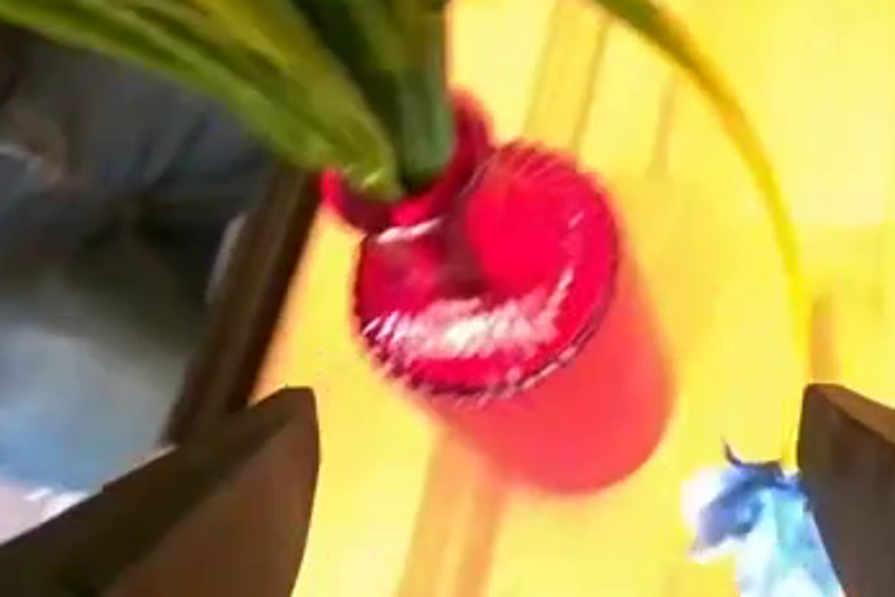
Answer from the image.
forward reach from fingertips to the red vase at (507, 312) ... 0.05 m.
